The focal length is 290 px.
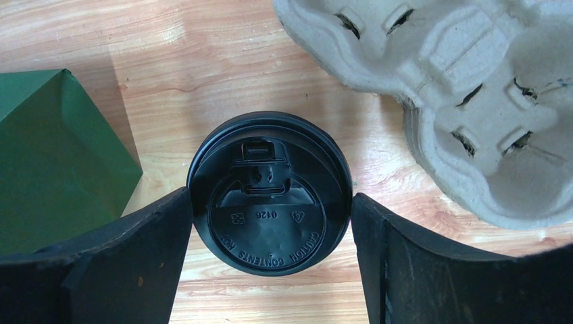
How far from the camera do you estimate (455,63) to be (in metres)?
0.14

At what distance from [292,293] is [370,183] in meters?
0.13

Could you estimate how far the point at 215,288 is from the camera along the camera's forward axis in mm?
285

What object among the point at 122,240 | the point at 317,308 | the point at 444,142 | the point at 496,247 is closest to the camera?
the point at 122,240

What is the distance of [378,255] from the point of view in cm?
10.2

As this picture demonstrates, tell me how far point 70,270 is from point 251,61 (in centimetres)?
19.6

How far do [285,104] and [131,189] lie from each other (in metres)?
0.15

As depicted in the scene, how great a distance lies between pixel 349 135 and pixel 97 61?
222mm

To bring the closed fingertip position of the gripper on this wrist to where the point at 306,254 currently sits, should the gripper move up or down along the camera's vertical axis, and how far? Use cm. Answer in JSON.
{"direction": "down", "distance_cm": 2.9}

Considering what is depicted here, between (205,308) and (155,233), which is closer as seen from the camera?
(155,233)

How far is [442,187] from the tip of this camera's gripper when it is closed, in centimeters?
10.3

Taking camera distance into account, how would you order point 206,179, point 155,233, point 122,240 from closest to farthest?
1. point 122,240
2. point 155,233
3. point 206,179

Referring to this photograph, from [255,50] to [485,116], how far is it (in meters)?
0.17

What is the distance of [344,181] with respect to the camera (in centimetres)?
14.1

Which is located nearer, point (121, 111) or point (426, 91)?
point (426, 91)

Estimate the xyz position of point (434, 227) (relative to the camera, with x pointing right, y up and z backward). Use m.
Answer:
(0.126, -0.056, -0.241)

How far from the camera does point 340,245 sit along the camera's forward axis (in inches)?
10.08

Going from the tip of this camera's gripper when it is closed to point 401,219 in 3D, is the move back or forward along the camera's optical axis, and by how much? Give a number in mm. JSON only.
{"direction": "back", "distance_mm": 49}

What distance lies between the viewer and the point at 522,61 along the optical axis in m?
0.17

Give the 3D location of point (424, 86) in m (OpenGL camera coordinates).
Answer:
(0.076, 0.040, -0.156)

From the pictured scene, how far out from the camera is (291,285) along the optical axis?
0.27 m

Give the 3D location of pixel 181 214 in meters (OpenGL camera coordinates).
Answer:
(-0.046, -0.024, -0.130)

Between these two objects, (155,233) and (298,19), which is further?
(298,19)

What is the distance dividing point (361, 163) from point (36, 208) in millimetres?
213

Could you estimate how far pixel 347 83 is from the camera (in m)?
0.15

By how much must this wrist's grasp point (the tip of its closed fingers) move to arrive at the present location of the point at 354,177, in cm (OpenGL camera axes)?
(6.4, 0.4, -9.0)

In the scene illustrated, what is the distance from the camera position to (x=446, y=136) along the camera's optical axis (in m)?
0.18
